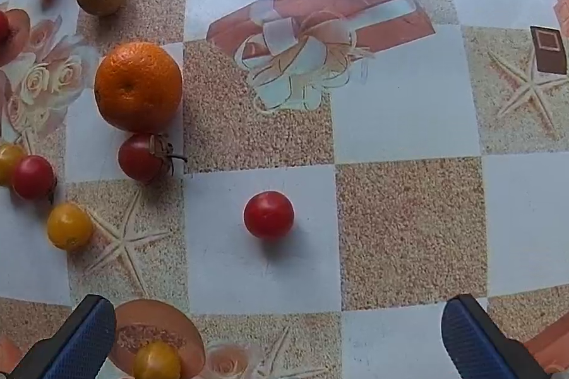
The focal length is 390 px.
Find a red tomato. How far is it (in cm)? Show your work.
Pixel: (268, 214)
Endpoints: (251, 234), (287, 197)
Span in the image = √((287 - 251)² + (234 - 197)²) = 52 px
Actual span ≈ 2.0 cm
Depth = focal length × actual span / span in the image = 390 × 2.0 / 52 = 15.0 cm
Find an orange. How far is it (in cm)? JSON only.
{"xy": [138, 84], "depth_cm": 14.2}
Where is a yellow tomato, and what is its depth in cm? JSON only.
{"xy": [156, 364], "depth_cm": 14.9}
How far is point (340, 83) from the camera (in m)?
0.164
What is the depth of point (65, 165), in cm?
17.8
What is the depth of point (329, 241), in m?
0.161
